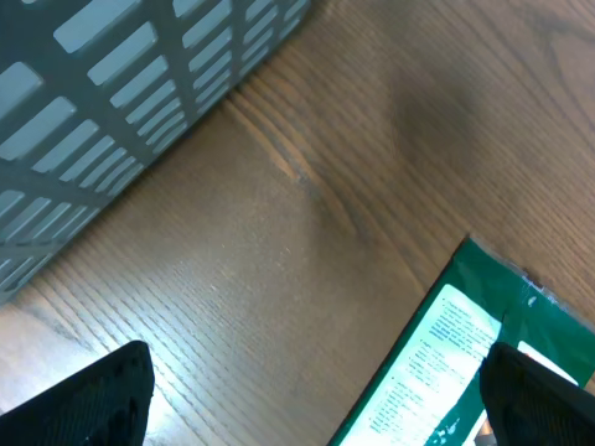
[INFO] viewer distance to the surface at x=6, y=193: 14.2 cm
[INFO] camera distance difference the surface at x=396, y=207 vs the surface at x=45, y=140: 17.3 cm
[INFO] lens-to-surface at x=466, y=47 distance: 33.1 cm
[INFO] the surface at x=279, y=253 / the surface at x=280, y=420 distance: 11.7 cm
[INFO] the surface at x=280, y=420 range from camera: 28.2 cm
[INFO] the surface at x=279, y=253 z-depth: 29.5 cm
